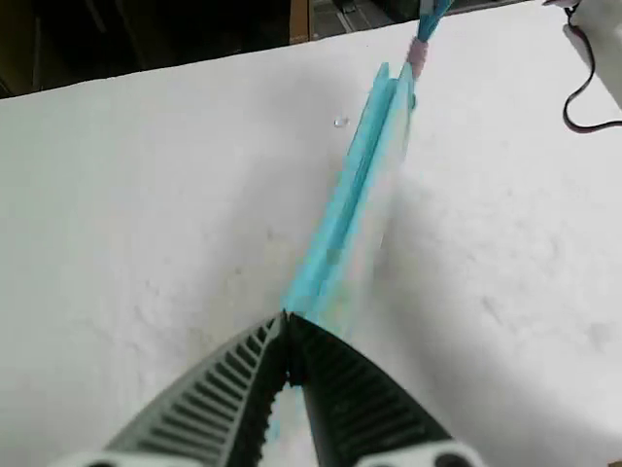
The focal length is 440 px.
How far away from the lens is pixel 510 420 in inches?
12.08

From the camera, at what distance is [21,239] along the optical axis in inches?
15.47

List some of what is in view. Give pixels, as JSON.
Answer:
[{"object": "pouch", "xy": [350, 204]}]

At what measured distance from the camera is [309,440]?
0.992 ft

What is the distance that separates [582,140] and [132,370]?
1.535 ft

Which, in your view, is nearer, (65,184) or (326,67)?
(65,184)

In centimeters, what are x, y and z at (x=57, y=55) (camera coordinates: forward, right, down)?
(135.4, -78.3, -55.2)

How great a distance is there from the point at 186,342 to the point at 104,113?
28.6cm

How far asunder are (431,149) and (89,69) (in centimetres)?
144.2

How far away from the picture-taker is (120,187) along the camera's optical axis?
1.391 feet

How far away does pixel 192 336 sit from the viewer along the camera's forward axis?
342 mm

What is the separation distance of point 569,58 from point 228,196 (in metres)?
0.43

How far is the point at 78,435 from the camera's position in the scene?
0.30 metres

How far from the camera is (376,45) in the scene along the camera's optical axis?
0.53 metres

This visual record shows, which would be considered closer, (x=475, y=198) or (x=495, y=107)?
(x=475, y=198)

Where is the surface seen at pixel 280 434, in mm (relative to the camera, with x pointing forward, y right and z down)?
(305, -22, 138)

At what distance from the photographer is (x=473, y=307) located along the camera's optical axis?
35.2 centimetres

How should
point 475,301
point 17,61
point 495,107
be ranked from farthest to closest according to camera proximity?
point 17,61 > point 495,107 > point 475,301
